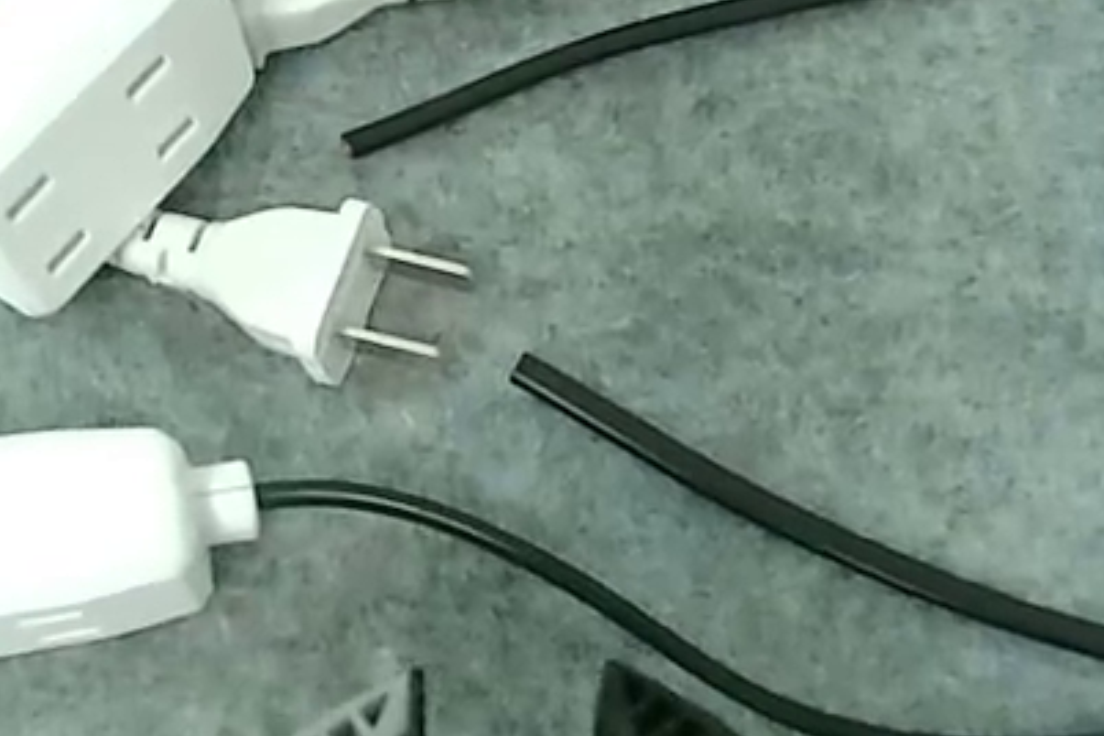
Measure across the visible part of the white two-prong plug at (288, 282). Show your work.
Actual size ≈ 2.1 cm
Endpoints: (256, 340), (330, 211)
Apparent size = √((330 - 256)² + (340 - 211)²) = 149 px
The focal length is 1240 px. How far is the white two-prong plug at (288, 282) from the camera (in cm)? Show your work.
Depth = focal length × actual size / apparent size = 1240 × 2.1 / 149 = 17.5 cm
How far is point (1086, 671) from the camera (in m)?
0.176
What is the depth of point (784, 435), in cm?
18.3
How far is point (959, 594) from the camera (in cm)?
17.4
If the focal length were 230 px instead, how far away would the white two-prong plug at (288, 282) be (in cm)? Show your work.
Depth = focal length × actual size / apparent size = 230 × 2.1 / 149 = 3.2 cm
